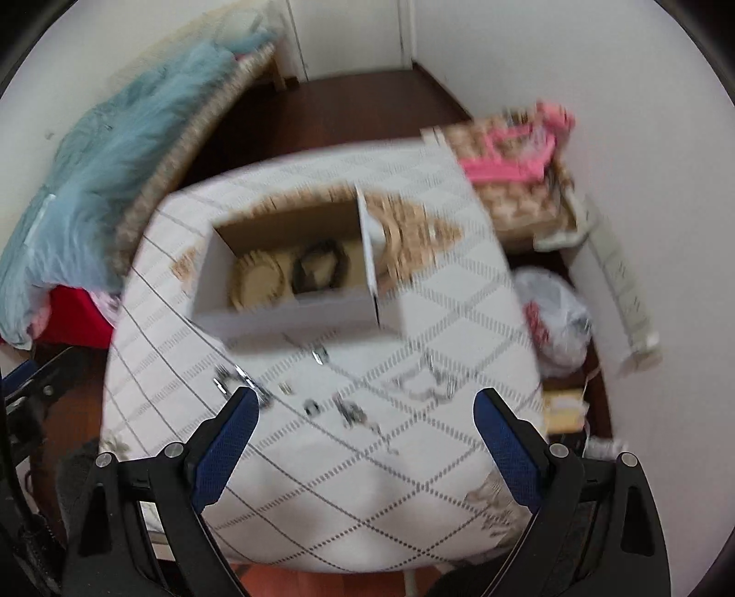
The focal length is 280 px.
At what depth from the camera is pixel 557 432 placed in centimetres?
51.4

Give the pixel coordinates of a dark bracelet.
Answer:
[322, 267]

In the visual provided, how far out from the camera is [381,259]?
1.039 ft

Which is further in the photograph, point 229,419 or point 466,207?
point 466,207

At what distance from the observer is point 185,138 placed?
0.611 metres

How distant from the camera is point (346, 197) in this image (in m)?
0.273

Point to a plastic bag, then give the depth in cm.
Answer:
(556,317), 52.8 cm

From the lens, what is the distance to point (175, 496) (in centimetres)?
4.8

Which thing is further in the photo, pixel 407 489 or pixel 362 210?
pixel 362 210

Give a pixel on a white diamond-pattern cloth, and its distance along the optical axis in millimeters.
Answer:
(441, 285), 295 millimeters

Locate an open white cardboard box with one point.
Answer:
[294,317]

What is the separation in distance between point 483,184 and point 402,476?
72.3 cm

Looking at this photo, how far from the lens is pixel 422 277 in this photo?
0.301 meters

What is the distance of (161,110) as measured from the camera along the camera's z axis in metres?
0.502

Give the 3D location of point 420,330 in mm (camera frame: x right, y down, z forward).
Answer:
(54, 18, 276)

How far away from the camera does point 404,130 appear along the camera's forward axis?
1186 millimetres

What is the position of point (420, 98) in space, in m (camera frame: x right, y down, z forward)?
(0.342, -1.329, 1.364)

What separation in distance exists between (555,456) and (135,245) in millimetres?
749

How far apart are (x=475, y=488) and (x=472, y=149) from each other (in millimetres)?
859

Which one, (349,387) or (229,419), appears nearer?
(229,419)

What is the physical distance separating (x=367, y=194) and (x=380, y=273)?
131mm
